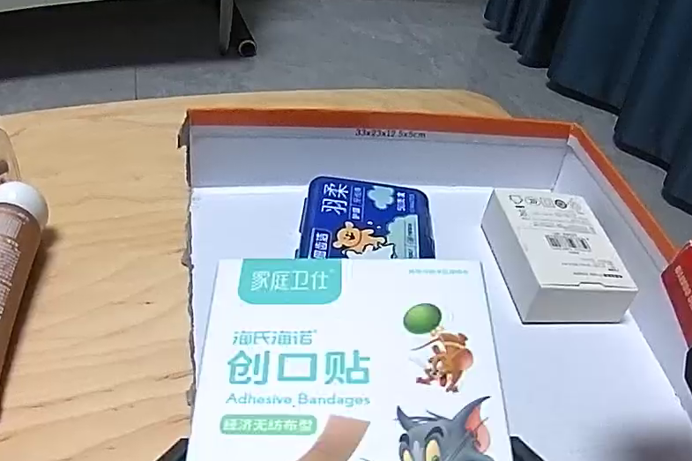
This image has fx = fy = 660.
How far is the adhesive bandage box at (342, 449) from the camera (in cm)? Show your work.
True span: about 6.6 cm
Endpoints: (187, 449), (509, 450)
Span in pixels = sqrt((509 - 187)^2 + (450 - 449)^2) = 322 px
Depth = focal length * true span / span in pixels = 660 * 6.6 / 322 = 13.5 cm
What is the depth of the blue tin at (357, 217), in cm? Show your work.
True span: about 5.9 cm
Endpoints: (301, 216), (430, 220)
Span in pixels = sqrt((430 - 301)^2 + (220 - 216)^2) = 129 px
Depth = focal length * true span / span in pixels = 660 * 5.9 / 129 = 30.2 cm
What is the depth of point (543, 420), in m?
0.266
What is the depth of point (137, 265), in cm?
30.2
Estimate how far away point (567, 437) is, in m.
0.261
